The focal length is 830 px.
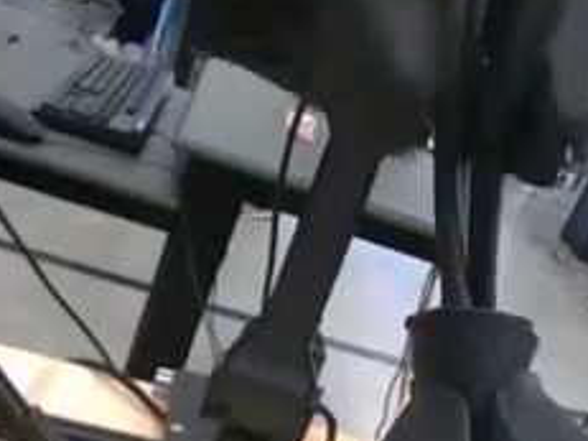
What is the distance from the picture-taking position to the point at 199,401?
0.770 meters

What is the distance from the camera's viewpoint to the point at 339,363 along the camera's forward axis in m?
2.822

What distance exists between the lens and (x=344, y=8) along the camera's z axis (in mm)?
119

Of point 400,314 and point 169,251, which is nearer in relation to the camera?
point 169,251

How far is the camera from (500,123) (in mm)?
100

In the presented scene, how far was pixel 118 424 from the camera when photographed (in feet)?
2.428

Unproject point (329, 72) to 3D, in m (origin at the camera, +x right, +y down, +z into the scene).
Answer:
(0.006, -0.022, 0.127)

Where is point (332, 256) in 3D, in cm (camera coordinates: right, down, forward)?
(2.8, 2.5, 57.7)

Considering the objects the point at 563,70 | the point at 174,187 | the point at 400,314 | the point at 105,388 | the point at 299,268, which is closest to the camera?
the point at 563,70

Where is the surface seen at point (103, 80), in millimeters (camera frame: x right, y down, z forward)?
(-304, -225, 1396)

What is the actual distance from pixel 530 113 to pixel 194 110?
1.148 meters

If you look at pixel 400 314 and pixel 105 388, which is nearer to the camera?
pixel 105 388

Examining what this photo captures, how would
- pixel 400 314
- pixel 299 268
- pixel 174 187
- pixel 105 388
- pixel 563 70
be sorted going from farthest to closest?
1. pixel 400 314
2. pixel 174 187
3. pixel 105 388
4. pixel 299 268
5. pixel 563 70

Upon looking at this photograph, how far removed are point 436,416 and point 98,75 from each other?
1.396 meters

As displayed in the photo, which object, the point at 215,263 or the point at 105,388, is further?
the point at 215,263

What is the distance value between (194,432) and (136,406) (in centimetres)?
7.6

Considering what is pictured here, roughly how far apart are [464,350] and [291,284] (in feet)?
1.593

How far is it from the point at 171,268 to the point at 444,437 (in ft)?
3.692

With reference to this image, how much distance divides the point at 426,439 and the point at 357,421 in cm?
251.3

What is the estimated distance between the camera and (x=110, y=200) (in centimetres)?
112.5

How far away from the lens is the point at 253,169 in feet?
3.674

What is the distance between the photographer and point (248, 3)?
0.154 m

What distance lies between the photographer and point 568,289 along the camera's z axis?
14.752 ft
